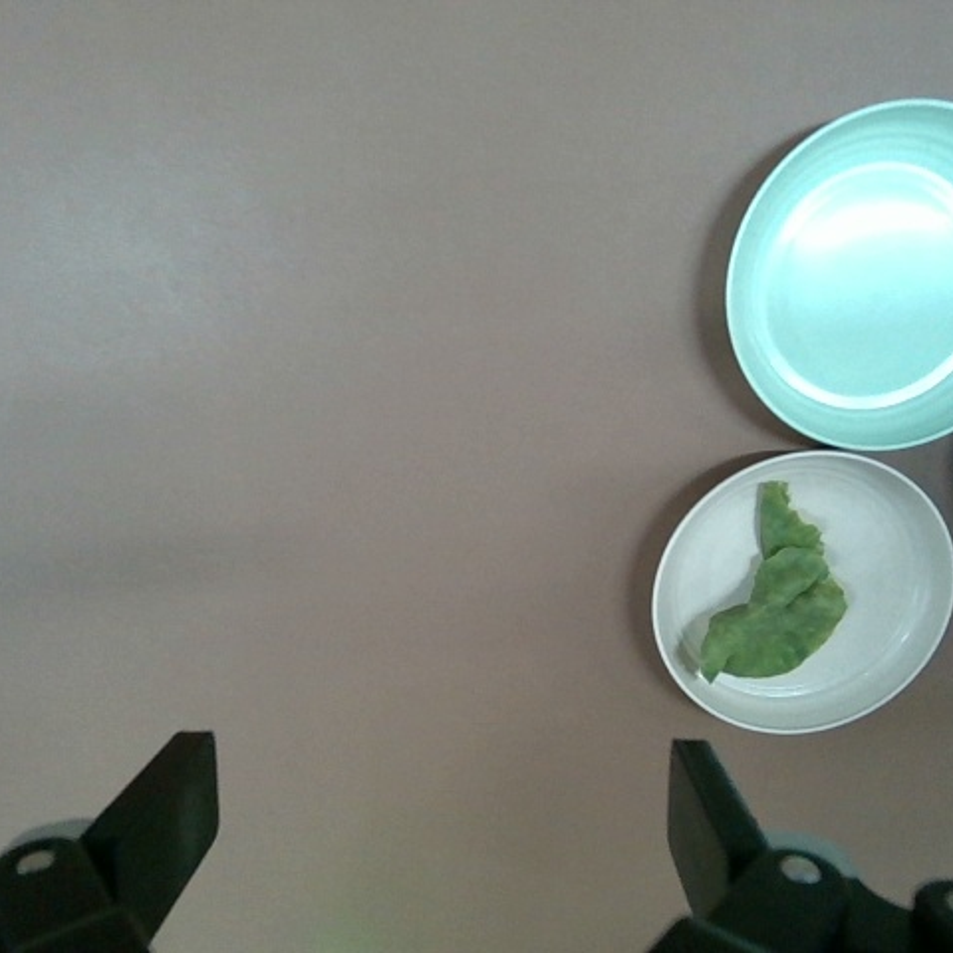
| lens-to-lettuce at column 775, row 606 distance | 49 centimeters |
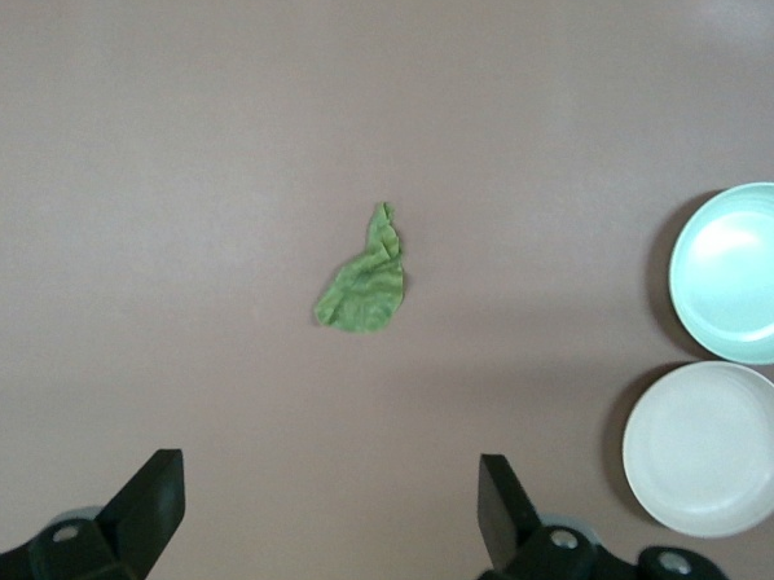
| lens-to-lettuce distance | 56 centimeters |
